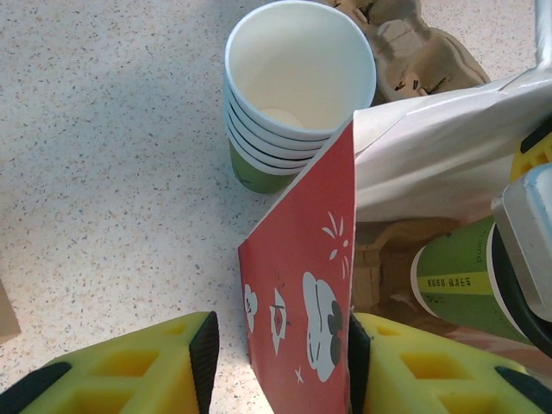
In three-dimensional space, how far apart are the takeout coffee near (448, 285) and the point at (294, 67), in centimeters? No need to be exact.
18
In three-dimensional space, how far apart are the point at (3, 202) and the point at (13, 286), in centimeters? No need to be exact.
8
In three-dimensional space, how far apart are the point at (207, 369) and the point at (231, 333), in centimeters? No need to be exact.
24
